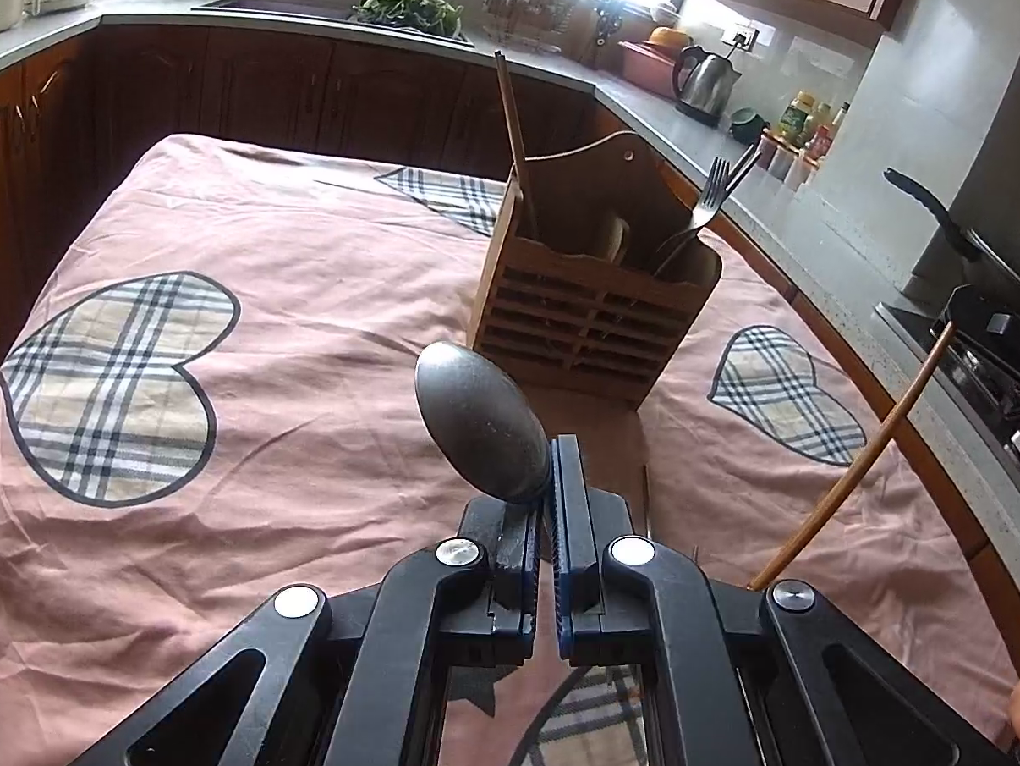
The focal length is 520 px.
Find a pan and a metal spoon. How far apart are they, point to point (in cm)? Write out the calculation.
Pan: pixel (979, 268), depth ≈ 57.5 cm
Metal spoon: pixel (481, 421), depth ≈ 9.2 cm
Gap across the image ≈ 68.0 cm
Depth gap = 57.5 − 9.2 = 48.3 cm
Total distance = √(gap across the image² + depth gap²) = √(68.0² + 48.3²) = 83.4 cm
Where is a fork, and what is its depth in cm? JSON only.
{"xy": [716, 184], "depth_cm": 36.3}
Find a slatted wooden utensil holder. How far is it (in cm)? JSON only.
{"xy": [589, 325], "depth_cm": 35.3}
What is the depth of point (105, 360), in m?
0.253
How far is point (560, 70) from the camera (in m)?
1.381
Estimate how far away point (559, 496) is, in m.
0.098
